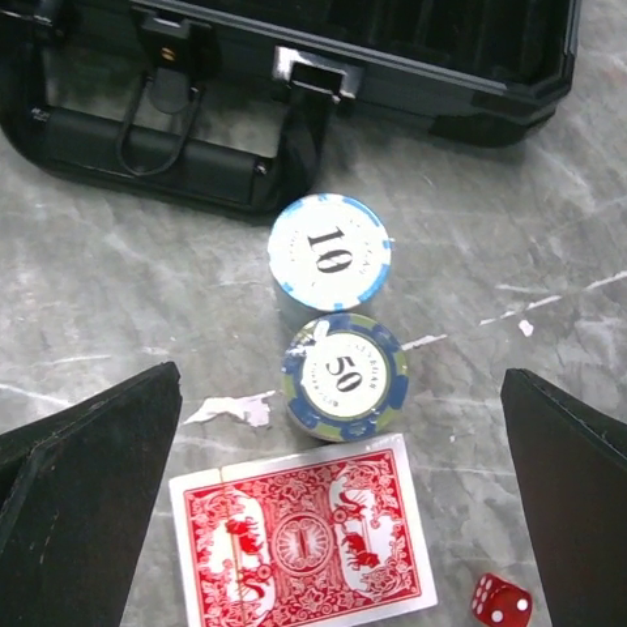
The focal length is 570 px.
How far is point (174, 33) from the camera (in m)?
0.22
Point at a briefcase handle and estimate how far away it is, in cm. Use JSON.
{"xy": [82, 146], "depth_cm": 23.4}
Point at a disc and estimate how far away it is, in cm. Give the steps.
Location: (344, 366)
Edge pixels: (345, 314), (345, 440)
Apparent size = 440 − 314 = 126 px
Actual size ≈ 3.9 cm
Distance = focal length × actual size ÷ apparent size = 570 × 3.9 ÷ 126 = 17.6 cm
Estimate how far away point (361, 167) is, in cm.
26.6
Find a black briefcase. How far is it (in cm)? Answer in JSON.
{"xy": [448, 64], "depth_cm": 22.8}
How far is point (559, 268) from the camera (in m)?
0.27
